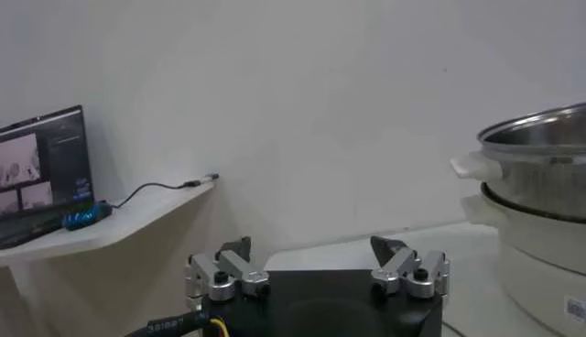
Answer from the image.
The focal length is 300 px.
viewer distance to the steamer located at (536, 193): 0.30 metres
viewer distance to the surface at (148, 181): 0.77 metres
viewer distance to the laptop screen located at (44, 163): 0.76 metres
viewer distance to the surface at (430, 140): 0.64 metres
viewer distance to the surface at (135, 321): 0.87 metres
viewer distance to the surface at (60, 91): 0.76 metres
